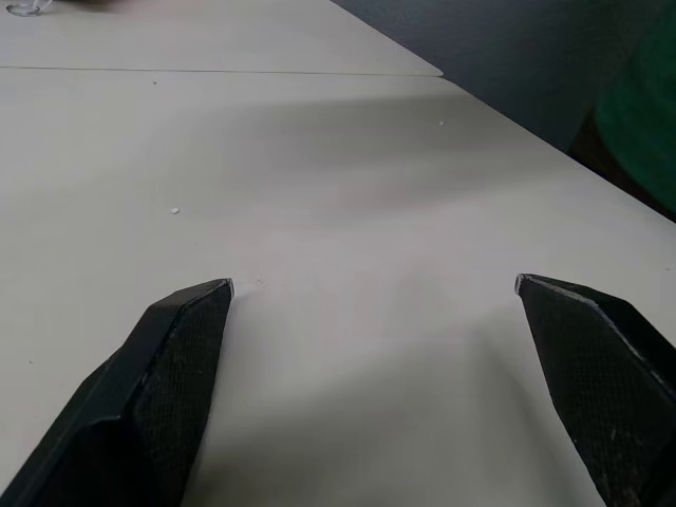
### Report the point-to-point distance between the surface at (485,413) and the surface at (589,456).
My estimate is 1.5 inches.

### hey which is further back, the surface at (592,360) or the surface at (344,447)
I think the surface at (344,447).

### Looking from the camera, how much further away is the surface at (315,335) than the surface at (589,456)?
1.9 inches behind.

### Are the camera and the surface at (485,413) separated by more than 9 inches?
no

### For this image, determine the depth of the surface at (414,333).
It's 5.0 inches away.

